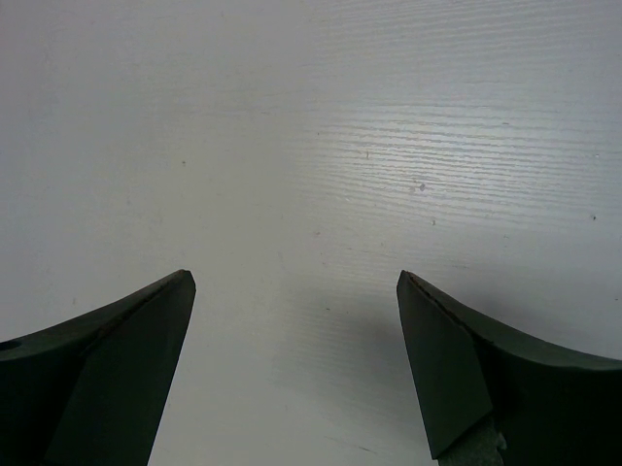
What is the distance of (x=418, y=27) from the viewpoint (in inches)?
9.08

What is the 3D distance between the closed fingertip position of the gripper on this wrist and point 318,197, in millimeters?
121

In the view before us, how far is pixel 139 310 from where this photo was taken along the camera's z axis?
10.3 centimetres

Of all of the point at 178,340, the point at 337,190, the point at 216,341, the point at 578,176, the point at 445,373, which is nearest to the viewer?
the point at 445,373

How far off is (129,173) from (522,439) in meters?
0.344

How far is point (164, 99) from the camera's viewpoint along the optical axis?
31.3 cm

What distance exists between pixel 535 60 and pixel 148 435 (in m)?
0.250

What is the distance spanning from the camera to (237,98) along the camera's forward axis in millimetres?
284

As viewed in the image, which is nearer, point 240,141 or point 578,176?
point 578,176

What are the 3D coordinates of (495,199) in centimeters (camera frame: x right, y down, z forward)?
(10.6, -2.3, 21.8)

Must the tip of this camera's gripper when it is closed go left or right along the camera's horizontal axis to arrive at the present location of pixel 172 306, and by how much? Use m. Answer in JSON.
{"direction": "left", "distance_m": 0.040}

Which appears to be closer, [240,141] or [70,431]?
[70,431]

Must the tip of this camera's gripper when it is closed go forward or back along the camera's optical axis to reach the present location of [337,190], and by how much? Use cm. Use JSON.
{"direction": "forward", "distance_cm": 10.6}

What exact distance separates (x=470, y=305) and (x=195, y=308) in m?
0.207

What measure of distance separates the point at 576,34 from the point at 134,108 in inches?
12.60

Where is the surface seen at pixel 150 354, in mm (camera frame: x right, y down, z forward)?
(-47, 34, 110)

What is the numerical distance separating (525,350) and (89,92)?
40.2 centimetres

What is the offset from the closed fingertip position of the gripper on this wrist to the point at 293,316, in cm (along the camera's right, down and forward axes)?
(-0.6, 3.9, 12.4)

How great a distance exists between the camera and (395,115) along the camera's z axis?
239 mm

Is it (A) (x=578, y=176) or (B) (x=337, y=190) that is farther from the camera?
(B) (x=337, y=190)

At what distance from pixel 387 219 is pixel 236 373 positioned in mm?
166

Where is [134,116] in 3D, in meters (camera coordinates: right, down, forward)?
(-0.153, -0.107, 0.327)

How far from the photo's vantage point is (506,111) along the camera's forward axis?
0.700 ft

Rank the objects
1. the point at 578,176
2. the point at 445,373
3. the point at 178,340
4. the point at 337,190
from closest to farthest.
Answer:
the point at 445,373 → the point at 178,340 → the point at 578,176 → the point at 337,190

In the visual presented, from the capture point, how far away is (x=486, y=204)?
0.720ft

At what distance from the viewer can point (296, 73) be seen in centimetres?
26.4

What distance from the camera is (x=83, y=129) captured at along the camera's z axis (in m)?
0.355
